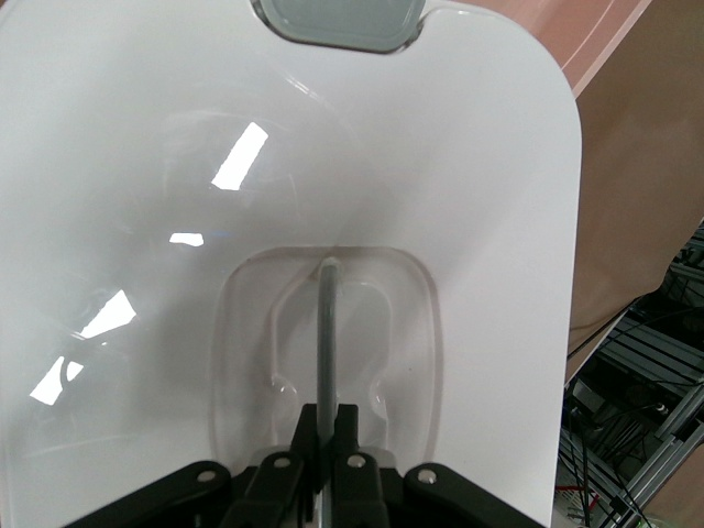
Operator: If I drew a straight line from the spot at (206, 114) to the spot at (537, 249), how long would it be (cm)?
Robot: Close to 16.7 cm.
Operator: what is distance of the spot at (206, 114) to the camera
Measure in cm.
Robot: 17.1 cm from the camera.
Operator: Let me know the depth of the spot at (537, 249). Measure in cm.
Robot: 21.5 cm from the camera.
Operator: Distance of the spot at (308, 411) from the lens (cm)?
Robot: Approximately 15.2 cm.
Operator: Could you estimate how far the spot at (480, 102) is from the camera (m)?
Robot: Its depth is about 0.196 m.
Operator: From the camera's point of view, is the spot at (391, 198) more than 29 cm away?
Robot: no
